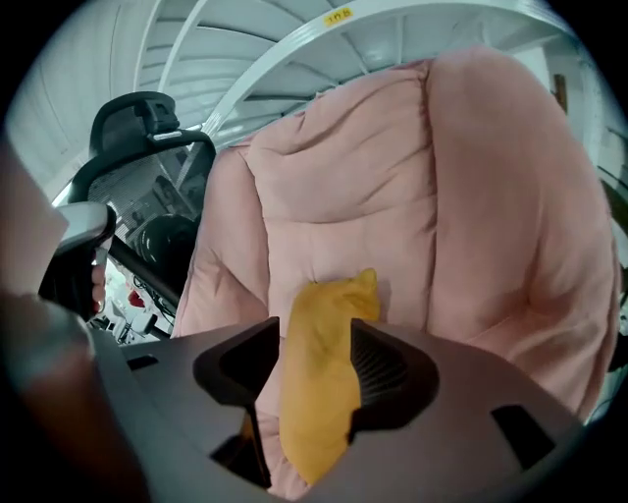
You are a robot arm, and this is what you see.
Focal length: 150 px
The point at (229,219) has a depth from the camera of 31.3 centimeters.
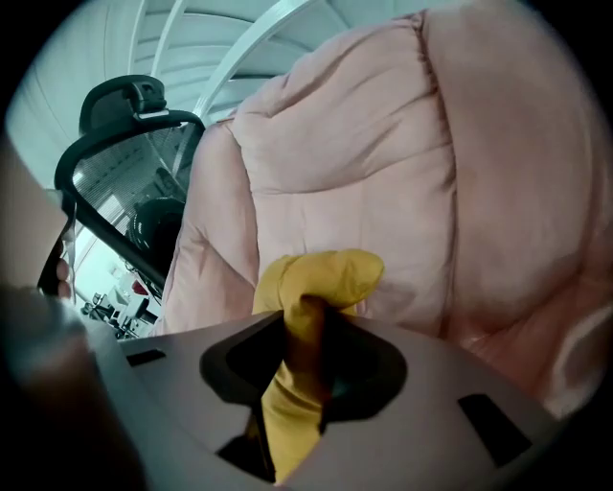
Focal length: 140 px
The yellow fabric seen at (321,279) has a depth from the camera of 8.7 centimeters.
